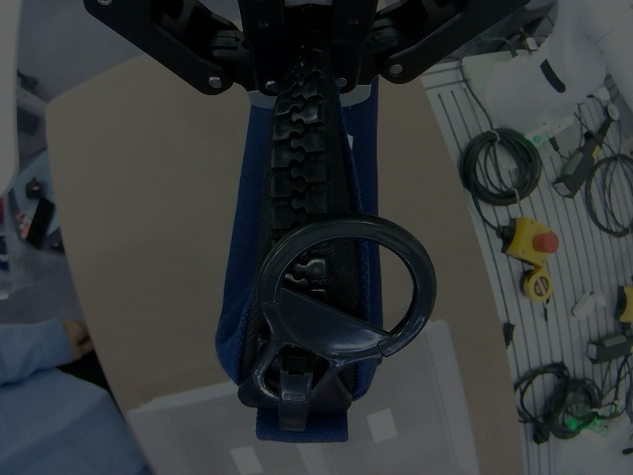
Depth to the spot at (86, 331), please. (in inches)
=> 21.3
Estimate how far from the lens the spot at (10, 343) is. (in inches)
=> 16.0
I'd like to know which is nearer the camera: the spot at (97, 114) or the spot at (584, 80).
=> spot at (584, 80)
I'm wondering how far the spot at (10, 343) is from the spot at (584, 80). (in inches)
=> 37.4
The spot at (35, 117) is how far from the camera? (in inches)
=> 52.9
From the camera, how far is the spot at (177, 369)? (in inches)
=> 18.9
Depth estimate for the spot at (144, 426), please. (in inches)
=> 16.2
